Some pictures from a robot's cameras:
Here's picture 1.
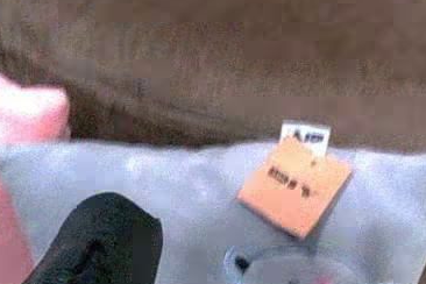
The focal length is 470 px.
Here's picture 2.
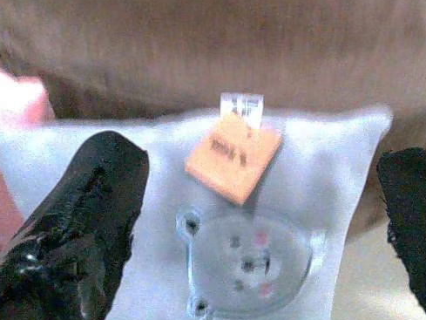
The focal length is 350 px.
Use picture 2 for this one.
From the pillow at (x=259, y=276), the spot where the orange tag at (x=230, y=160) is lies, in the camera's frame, 2 centimetres to the left, 7 centimetres up and 0 centimetres back.
